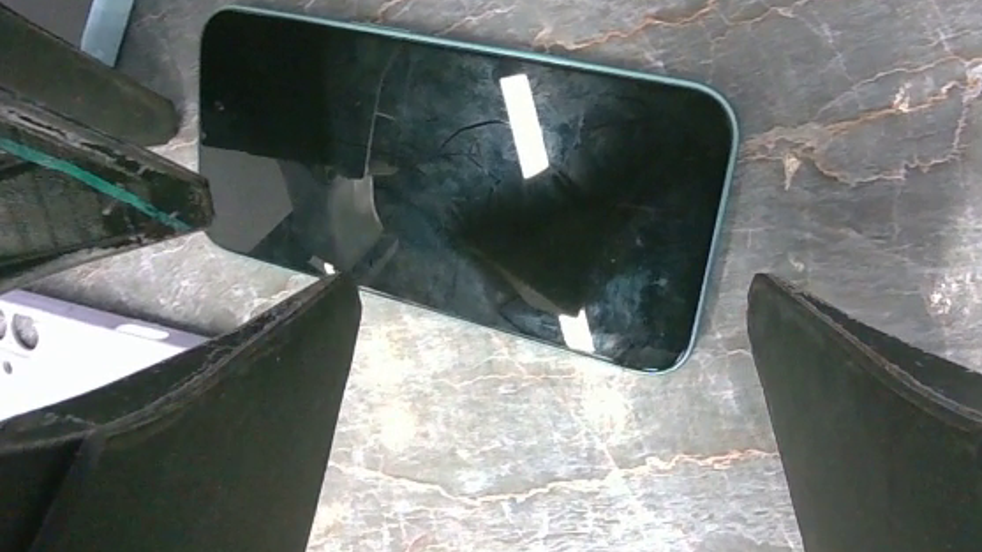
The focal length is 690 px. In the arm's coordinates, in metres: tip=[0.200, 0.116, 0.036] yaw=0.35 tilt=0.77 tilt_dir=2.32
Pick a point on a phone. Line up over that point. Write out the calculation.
Phone: at (522, 193)
Spot straight below the gripper: (583, 265)
Gap right in the picture ≈ -0.016 m
Gap up in the picture ≈ 0.018 m
Picture right, in the arm's axes = (cos(yaw), sin(yaw)) = (cos(0.35), sin(0.35)) = (0.939, 0.343)
Picture up, in the arm's axes = (-sin(yaw), cos(yaw)) = (-0.343, 0.939)
Move = gap right * picture right + gap up * picture up = -0.016 * (0.939, 0.343) + 0.018 * (-0.343, 0.939) = (-0.021, 0.011) m
Goal = tip + move = (0.200, 0.116) + (-0.021, 0.011) = (0.179, 0.127) m
Length of the move = sqrt((-0.021)^2 + 0.011^2) = 0.024 m
Lined up before moving (within 0.02 m)? 0.024 >= 0.02, so no
